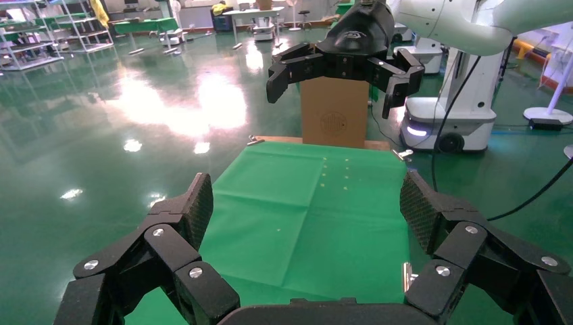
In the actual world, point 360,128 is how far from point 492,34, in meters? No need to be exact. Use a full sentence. Point 360,128 and point 492,34 sit about 1.30 meters from each other.
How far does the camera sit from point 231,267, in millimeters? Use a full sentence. Point 231,267 is at a depth of 672 millimeters.
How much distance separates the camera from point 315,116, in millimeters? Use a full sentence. The range from the camera to point 315,116 is 1821 millimeters.
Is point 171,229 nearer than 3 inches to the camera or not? no
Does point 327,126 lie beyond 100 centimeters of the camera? yes
